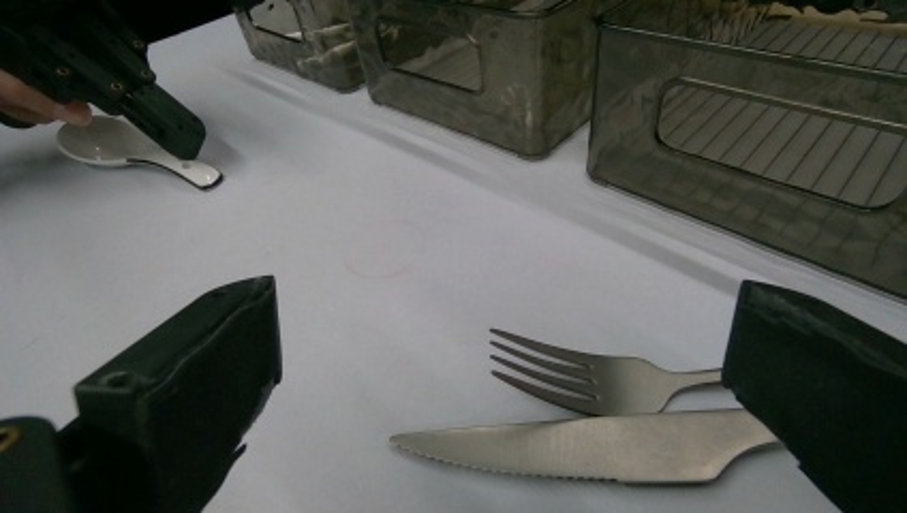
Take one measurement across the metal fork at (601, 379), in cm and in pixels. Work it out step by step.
Real size ≈ 2.1 cm
Edges: (595, 413), (606, 356)
Apparent size = √((606 - 595)² + (413 - 356)²) = 58 px
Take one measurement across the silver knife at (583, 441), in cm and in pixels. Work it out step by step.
Real size ≈ 1.8 cm
Edges: (582, 419), (585, 478)
Apparent size = √((585 - 582)² + (478 - 419)²) = 59 px
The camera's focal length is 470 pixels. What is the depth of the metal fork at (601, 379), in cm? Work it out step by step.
Distance = focal length × real size / apparent size = 470 × 2.1 / 58 = 17.0 cm
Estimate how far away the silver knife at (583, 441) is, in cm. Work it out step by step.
Distance = focal length × real size / apparent size = 470 × 1.8 / 59 = 14.3 cm
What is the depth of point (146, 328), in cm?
20.7
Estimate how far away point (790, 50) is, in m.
0.320
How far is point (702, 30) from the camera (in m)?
0.287
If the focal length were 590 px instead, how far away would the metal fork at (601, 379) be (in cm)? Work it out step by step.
Distance = focal length × real size / apparent size = 590 × 2.1 / 58 = 21.4 cm
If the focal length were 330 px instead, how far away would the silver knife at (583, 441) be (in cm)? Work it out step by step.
Distance = focal length × real size / apparent size = 330 × 1.8 / 59 = 10.1 cm
